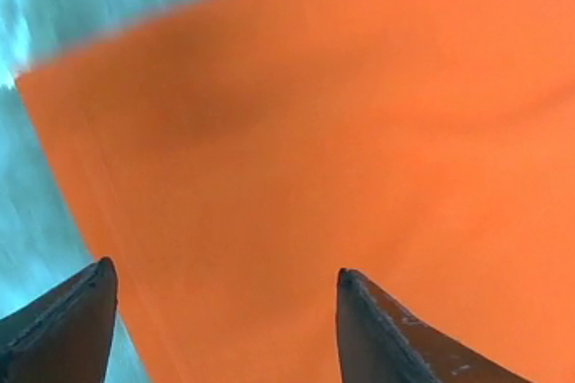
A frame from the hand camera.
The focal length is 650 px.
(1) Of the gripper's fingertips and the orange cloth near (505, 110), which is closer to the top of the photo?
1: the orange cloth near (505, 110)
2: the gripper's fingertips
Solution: 1
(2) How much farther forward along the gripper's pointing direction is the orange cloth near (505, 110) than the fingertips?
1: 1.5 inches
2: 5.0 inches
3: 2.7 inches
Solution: 2
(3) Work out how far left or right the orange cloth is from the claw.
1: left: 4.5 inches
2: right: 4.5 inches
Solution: 2
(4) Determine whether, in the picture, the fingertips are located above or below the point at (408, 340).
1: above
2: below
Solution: 1
